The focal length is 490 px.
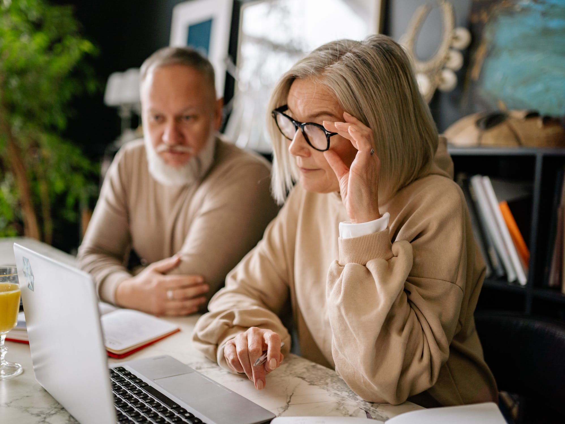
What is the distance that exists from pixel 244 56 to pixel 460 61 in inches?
60.2

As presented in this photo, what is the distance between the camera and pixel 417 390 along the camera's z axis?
2.92 feet

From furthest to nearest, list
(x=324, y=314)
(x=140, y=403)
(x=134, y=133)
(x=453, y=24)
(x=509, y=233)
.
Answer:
(x=134, y=133)
(x=453, y=24)
(x=509, y=233)
(x=324, y=314)
(x=140, y=403)

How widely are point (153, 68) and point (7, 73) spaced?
2310 mm

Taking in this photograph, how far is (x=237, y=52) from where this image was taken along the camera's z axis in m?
3.24

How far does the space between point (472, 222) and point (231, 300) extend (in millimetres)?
937

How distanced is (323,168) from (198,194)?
764 mm

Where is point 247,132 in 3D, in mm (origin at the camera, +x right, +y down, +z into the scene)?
(-208, -466, 2875)

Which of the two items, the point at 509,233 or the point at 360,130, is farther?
the point at 509,233

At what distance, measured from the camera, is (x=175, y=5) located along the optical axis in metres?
3.90

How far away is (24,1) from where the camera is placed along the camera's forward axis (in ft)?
11.1

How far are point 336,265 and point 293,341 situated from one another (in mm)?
1010

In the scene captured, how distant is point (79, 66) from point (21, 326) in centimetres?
369

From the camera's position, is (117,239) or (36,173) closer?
(117,239)

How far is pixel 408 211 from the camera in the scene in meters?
1.02

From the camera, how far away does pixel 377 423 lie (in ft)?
2.55

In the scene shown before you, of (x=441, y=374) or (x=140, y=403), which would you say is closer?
(x=140, y=403)

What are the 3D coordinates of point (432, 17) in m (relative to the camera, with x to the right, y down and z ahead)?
(0.68, -0.88, 2.20)

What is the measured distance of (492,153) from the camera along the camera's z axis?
5.37 feet

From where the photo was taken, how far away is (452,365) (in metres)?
1.04

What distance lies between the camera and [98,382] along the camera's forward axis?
0.66m

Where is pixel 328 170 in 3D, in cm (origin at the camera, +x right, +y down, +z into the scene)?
(11, -9, 112)

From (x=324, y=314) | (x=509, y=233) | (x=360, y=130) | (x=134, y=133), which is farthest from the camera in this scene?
(x=134, y=133)
